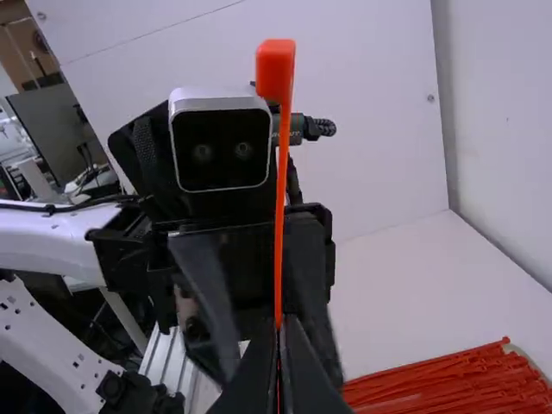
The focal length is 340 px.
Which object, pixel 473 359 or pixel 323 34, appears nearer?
pixel 473 359

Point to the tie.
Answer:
(280,191)

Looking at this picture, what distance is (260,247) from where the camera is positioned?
16.9cm

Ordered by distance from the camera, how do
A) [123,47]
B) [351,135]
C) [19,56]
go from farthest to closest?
[19,56]
[351,135]
[123,47]

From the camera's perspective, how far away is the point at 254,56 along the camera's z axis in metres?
0.701

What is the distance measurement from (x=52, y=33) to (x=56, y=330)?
0.583 m

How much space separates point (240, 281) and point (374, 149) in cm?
71.0

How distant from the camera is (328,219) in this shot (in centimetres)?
19.1

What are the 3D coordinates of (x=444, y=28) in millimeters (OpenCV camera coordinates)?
(354, -387, 708)

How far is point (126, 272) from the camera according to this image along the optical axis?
262 mm

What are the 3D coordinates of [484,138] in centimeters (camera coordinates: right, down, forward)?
(42.8, -15.0, 69.3)

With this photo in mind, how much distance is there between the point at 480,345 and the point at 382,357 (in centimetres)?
15.7

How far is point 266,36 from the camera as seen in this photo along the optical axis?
27.06 inches

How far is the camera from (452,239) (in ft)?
2.597

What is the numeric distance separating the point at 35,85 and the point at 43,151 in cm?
113.7

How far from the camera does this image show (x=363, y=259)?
0.819 meters

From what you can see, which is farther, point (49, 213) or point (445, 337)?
point (445, 337)

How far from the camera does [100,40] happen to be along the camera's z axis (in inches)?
26.26
